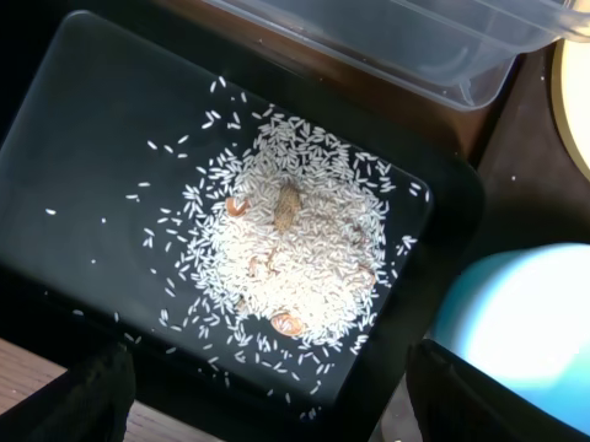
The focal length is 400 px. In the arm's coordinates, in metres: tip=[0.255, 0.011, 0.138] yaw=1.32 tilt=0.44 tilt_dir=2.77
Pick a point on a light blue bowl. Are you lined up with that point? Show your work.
Light blue bowl: pixel (550, 307)
Where the gripper would land: (251, 273)
Error right in the image ≈ 0.155 m
Error up in the image ≈ -0.012 m
Image right, in the arm's axes = (cos(yaw), sin(yaw)) = (cos(1.32), sin(1.32)) = (0.248, 0.969)
Image up, in the arm's axes = (-sin(yaw), cos(yaw)) = (-0.969, 0.248)
Move = error right × image right + error up × image up = 0.155 × (0.248, 0.969) + (-0.012) × (-0.969, 0.248) = (0.050, 0.147) m
Goal = tip + move = (0.255, 0.011) + (0.050, 0.147) = (0.305, 0.158) m
Length of the move = √(0.050² + 0.147²) = 0.155 m
Lined up (within 0.02 m)? 0.155 ≥ 0.02, so no
